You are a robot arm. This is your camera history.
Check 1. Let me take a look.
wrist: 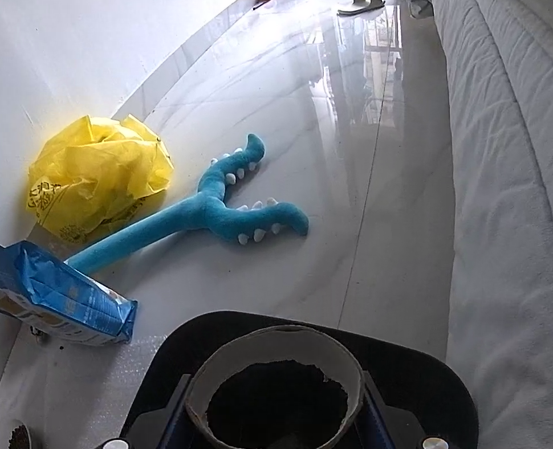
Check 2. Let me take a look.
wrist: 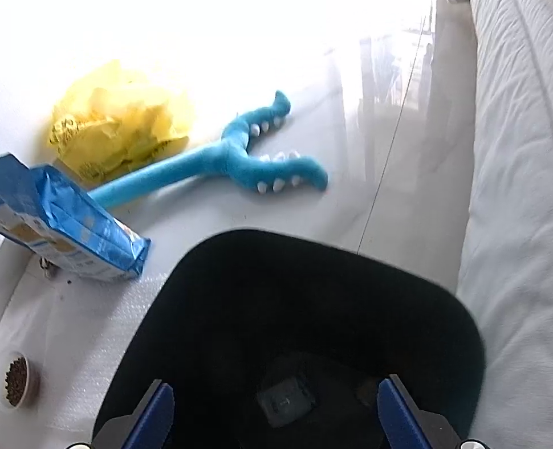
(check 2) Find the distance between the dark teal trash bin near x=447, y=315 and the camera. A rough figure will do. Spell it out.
Nineteen centimetres.

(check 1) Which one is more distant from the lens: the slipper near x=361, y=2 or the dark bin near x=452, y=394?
The slipper.

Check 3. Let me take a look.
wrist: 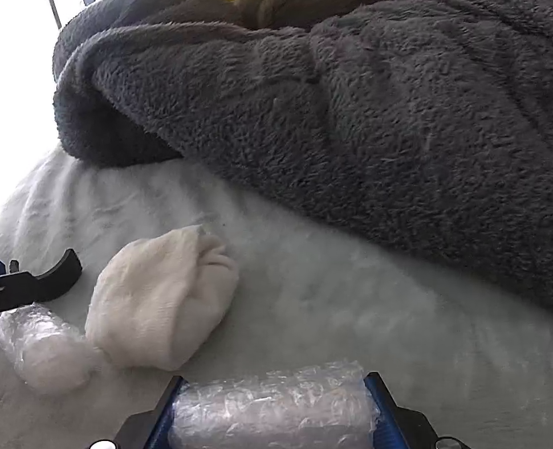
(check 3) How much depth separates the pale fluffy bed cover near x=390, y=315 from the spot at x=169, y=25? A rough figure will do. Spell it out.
Seven centimetres.

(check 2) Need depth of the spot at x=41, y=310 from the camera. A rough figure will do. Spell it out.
Sixty centimetres.

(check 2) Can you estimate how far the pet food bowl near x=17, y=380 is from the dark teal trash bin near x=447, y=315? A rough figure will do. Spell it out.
Seventy-four centimetres.

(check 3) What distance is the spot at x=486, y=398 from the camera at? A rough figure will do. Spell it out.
Eleven centimetres.

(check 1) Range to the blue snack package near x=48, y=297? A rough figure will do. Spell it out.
Forty centimetres.

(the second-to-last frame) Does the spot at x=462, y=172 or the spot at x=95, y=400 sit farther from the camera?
The spot at x=462, y=172.

